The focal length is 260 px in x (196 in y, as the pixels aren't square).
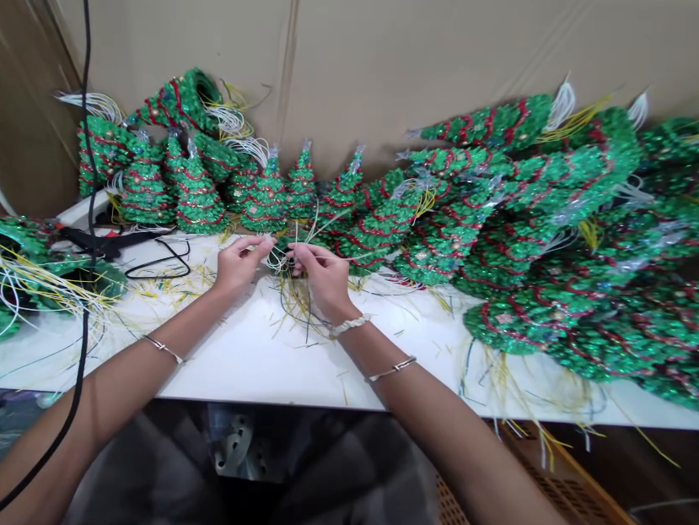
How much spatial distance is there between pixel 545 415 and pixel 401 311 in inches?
8.11

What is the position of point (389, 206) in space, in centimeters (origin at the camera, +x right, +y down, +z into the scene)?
(5.2, -10.5, 41.7)

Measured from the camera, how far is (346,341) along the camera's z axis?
33.5cm

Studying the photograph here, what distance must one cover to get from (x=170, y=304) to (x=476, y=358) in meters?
0.434

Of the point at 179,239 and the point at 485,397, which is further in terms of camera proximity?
the point at 179,239

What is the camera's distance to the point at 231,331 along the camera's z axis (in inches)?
12.61

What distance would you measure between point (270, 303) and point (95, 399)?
0.802 ft

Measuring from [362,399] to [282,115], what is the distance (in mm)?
609

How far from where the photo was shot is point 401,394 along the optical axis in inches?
11.30

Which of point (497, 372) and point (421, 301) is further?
point (421, 301)

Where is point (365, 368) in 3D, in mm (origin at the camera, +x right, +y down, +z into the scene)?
(16, 164, 318)

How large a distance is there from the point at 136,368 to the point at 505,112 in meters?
0.704

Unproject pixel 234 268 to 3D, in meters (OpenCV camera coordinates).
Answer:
(-0.147, 0.010, 0.316)

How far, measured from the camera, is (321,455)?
455mm

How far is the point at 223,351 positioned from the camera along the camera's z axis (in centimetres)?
29.4

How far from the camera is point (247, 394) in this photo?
265 mm

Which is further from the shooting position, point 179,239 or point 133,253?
point 179,239

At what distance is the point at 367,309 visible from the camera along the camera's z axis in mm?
433

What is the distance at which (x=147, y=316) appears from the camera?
291 millimetres

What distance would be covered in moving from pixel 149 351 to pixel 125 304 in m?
0.142

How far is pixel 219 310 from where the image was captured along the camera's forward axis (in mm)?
295
